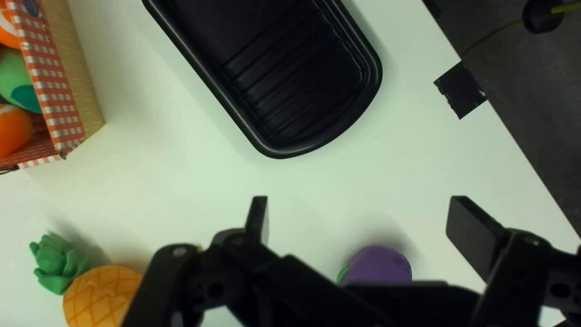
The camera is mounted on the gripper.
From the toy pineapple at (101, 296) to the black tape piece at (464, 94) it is 43.6 cm.
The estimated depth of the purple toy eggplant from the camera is 35.8 cm.
